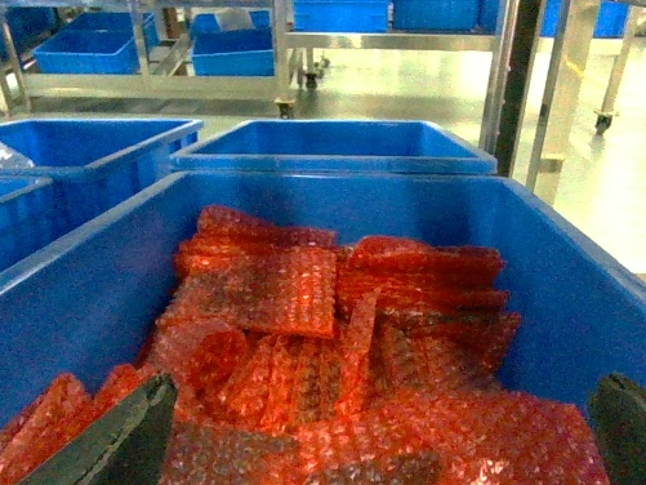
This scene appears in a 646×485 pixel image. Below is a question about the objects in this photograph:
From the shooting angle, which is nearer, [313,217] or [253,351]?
[253,351]

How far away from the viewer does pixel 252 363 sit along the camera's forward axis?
33.5 cm

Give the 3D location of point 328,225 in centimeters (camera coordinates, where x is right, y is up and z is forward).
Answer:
(0.5, 1.8, 54.9)

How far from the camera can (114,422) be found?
81 millimetres

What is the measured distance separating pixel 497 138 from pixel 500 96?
2.45 inches

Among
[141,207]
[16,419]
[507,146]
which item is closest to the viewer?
[16,419]

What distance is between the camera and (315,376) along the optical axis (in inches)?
13.34

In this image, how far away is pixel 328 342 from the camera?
38.3cm

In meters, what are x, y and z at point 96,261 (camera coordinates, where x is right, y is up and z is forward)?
(-0.152, -0.013, 0.350)

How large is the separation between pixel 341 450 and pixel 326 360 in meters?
0.11

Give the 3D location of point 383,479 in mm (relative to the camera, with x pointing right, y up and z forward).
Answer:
(28, -111, 235)

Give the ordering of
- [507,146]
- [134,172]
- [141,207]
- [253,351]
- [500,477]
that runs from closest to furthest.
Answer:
[500,477] < [253,351] < [141,207] < [134,172] < [507,146]

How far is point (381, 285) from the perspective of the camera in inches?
17.23

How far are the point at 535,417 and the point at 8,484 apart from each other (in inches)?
9.89

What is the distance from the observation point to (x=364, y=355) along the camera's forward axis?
13.39 inches

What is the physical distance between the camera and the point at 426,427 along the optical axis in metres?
0.26

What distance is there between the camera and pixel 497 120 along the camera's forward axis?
0.78 m

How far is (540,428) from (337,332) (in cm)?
17.5

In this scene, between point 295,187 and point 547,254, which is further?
point 295,187

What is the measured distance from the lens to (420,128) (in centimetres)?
96.7

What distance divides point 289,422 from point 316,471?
0.05m

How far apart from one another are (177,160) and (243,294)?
21.0 cm

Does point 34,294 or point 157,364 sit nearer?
point 34,294
